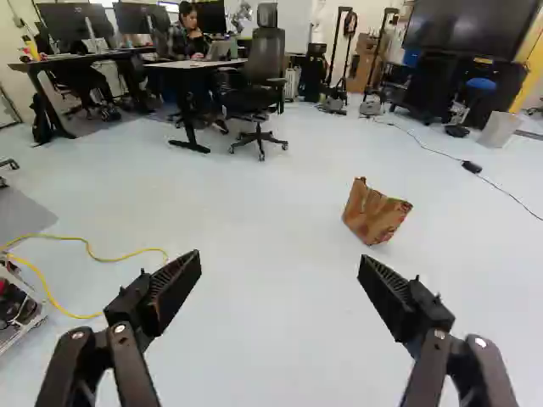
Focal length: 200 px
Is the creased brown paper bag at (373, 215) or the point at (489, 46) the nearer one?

The creased brown paper bag at (373, 215).

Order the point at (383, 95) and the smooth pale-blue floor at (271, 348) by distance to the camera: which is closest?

The smooth pale-blue floor at (271, 348).

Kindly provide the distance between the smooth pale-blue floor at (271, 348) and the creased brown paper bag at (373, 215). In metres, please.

About 0.91 metres.

